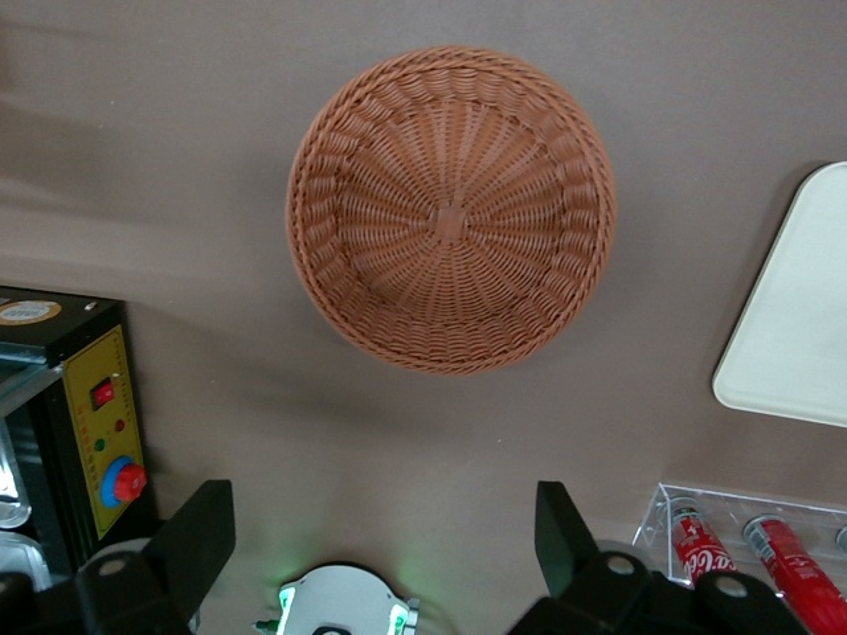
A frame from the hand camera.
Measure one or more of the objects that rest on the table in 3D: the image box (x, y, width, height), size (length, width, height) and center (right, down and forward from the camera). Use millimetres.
1. brown wicker basket: [287, 46, 328, 328], [282, 281, 57], [24, -91, 486] mm

